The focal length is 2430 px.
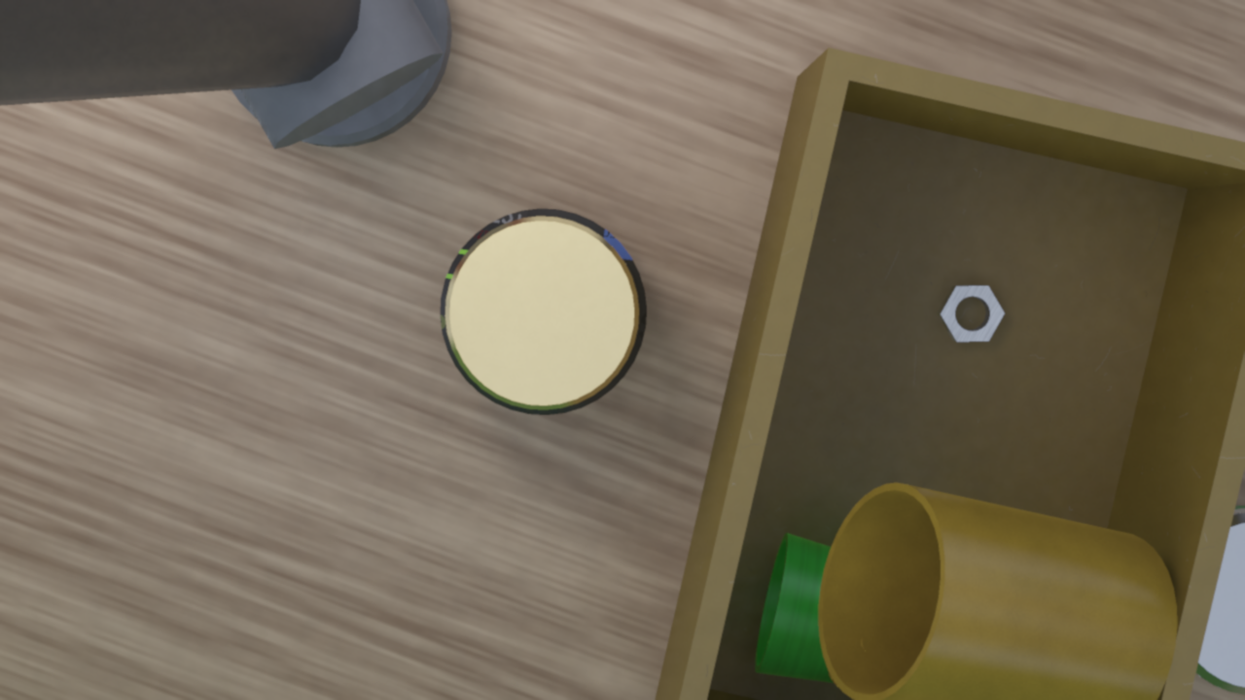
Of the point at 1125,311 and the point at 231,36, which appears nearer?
the point at 231,36

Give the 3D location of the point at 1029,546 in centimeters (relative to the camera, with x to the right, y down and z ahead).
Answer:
(16.0, 7.7, 95.5)

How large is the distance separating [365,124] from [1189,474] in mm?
395

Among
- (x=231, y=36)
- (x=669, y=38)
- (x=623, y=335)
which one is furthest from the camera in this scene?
(x=669, y=38)

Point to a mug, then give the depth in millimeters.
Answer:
(994,604), 936 millimeters

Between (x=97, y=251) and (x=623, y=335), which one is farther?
(x=97, y=251)

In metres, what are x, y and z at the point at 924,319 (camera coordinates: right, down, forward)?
(0.141, -0.014, 1.137)

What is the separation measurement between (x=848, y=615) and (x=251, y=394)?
31.4 centimetres

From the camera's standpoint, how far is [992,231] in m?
1.135

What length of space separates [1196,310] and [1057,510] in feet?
0.425

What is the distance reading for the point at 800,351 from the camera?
1.137 metres

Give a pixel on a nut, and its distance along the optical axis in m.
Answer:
[989, 319], 1.123 m

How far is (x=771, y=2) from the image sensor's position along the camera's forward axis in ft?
3.717

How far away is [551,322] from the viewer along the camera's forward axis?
1.015 m

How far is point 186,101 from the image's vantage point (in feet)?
3.722

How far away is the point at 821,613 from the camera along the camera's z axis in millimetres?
998

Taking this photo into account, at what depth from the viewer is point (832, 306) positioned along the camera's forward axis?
113.6 centimetres

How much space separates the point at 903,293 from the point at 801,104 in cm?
12.8

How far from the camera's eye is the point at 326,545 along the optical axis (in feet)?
3.753
